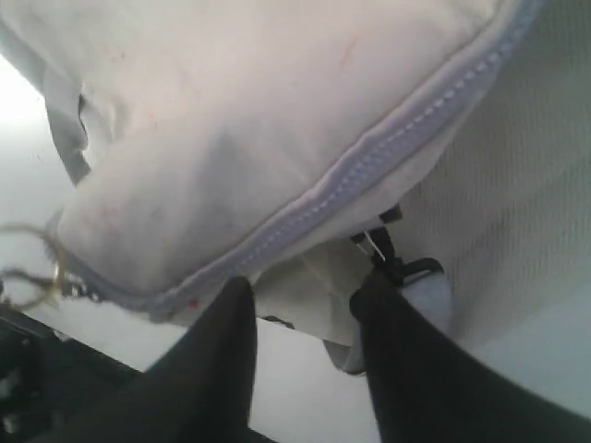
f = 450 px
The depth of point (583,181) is 0.19 m.
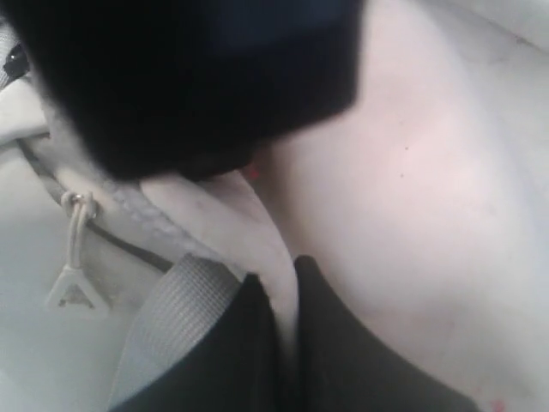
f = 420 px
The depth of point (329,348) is 0.08 m.
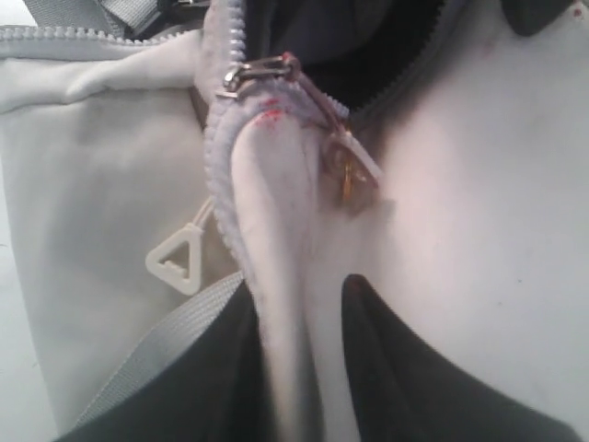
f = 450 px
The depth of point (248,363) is 0.09 m.
